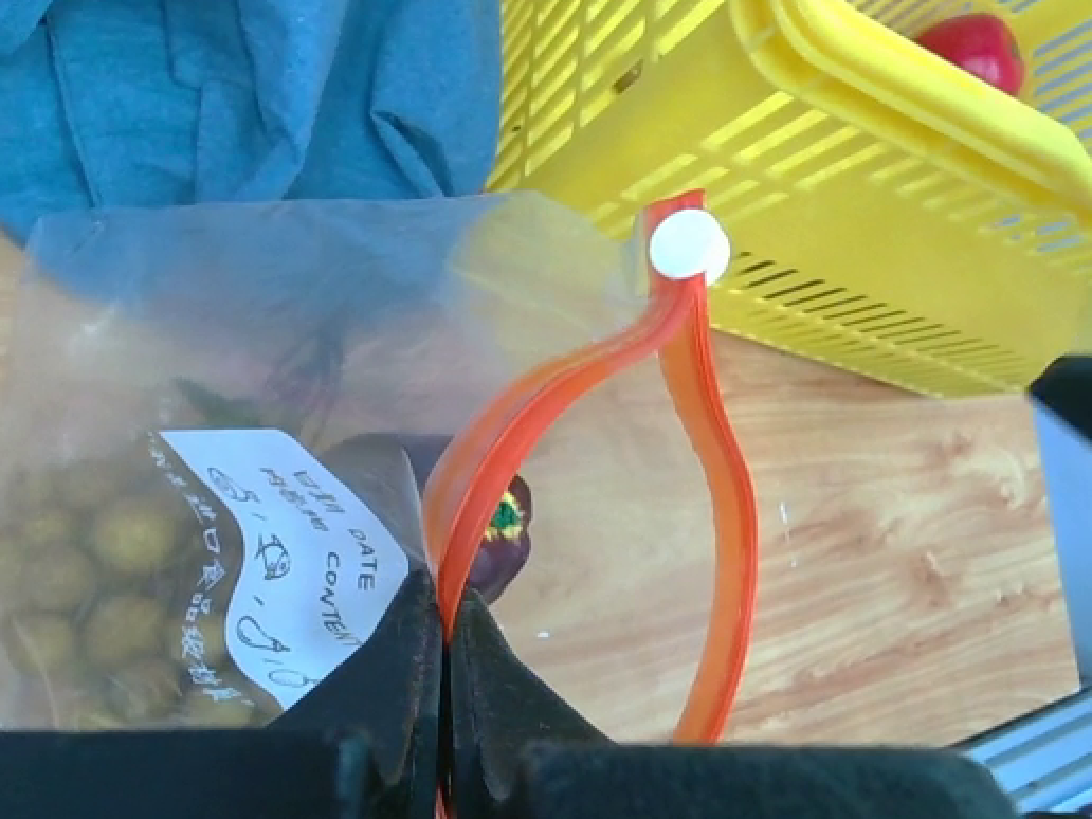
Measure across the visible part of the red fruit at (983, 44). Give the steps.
Physical size ≈ 6.3 cm
Edge pixels: (941, 21), (1023, 67)
Size in pixels = √((1023 − 941)² + (67 − 21)²) = 94 px
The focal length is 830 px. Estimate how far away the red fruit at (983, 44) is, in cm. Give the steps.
Depth = focal length × physical size / size in pixels = 830 × 6.3 / 94 = 55.6 cm
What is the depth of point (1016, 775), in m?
0.597
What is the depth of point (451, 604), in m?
0.128
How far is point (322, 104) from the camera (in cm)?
35.5
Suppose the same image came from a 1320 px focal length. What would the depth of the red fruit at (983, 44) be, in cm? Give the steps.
Depth = focal length × physical size / size in pixels = 1320 × 6.3 / 94 = 88.5 cm
